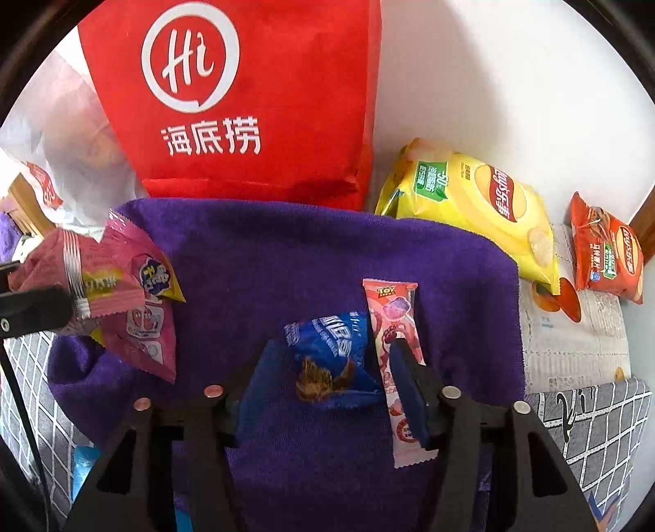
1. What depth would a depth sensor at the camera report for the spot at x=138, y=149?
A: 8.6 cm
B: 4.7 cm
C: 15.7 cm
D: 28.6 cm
C
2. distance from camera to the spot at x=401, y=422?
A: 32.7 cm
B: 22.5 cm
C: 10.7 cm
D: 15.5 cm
C
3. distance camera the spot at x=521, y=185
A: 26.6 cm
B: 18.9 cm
B
